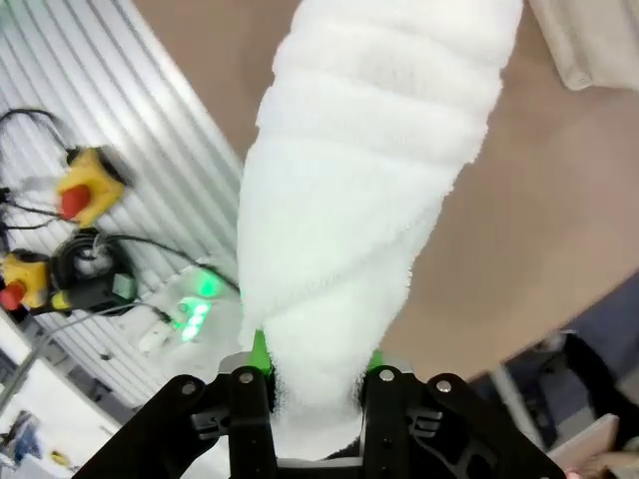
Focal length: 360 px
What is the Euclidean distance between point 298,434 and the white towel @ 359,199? 8.8 centimetres
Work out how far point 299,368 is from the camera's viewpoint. 11.2 centimetres
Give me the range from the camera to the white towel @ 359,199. 10.2 centimetres
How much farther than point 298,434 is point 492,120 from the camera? 17.7 centimetres
